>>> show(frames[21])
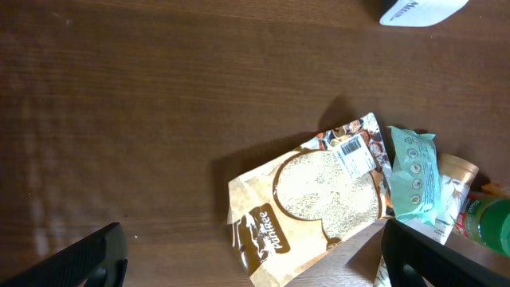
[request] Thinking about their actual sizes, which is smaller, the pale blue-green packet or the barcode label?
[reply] barcode label
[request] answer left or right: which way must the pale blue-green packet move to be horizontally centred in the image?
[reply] left
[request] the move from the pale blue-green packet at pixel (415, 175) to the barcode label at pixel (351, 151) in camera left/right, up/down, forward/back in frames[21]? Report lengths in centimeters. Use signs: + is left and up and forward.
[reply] [6.6, 2.8, 2.8]
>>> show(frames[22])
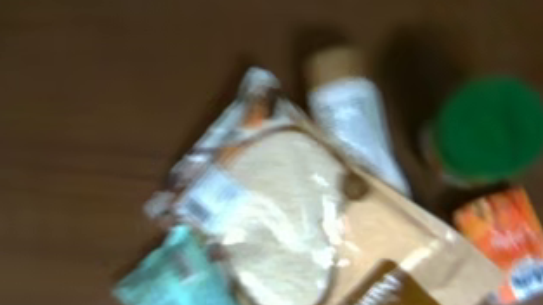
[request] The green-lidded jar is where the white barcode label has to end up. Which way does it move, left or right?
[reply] right
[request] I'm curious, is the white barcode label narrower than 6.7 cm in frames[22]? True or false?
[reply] true
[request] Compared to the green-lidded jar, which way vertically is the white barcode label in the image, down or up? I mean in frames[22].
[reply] down
